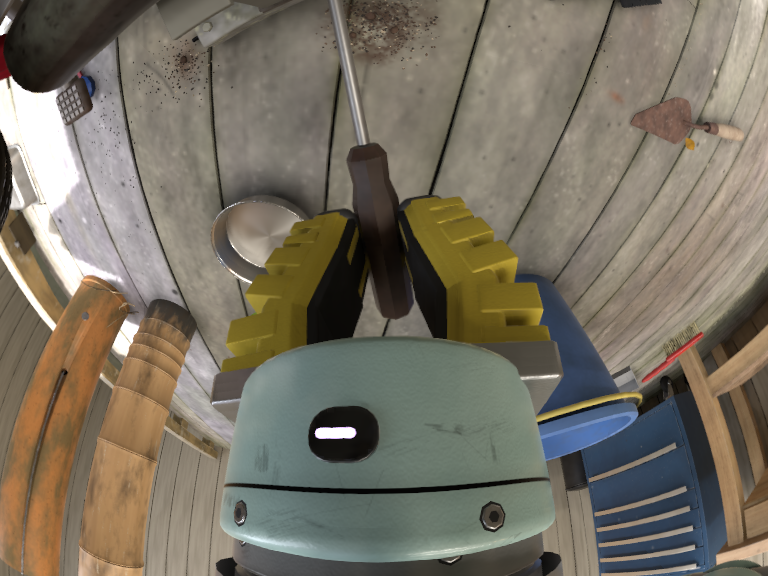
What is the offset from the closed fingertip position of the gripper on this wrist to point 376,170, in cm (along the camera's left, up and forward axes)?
(0.2, 2.7, -1.6)

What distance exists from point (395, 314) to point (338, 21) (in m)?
0.119

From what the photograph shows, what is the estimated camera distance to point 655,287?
497mm

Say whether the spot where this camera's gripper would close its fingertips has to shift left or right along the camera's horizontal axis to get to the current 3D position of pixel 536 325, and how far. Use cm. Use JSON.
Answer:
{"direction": "right", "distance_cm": 3.5}

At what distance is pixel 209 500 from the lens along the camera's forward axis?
137.5 centimetres

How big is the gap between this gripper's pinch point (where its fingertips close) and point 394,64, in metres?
0.240

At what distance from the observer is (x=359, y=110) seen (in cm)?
9.2

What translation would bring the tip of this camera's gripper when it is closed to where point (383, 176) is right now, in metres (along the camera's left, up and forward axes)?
(0.000, 0.025, -0.014)

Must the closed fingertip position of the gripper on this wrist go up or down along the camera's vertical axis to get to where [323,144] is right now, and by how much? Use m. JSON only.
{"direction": "up", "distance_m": 0.144}

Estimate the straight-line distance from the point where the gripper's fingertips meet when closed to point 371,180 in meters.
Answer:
0.028

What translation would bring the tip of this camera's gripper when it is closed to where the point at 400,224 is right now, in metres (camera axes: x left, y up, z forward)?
(-0.007, 0.009, -0.008)

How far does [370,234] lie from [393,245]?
0.40 inches

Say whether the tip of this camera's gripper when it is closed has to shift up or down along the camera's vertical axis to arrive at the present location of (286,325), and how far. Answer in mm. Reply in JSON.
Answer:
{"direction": "down", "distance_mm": 24}

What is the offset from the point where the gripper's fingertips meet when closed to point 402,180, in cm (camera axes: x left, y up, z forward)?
(-2.2, 11.3, 22.8)

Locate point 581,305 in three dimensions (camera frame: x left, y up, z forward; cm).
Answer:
(-40.2, -3.6, 53.3)

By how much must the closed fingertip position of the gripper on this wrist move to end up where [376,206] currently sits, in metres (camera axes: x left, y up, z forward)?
(0.002, 0.015, -0.011)

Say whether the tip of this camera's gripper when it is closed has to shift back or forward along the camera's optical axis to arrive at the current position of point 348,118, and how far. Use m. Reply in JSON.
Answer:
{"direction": "forward", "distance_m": 0.169}

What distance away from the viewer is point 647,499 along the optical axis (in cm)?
75.3

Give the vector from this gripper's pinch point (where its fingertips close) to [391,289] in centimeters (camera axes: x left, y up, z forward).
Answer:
(-0.4, -1.5, 1.1)
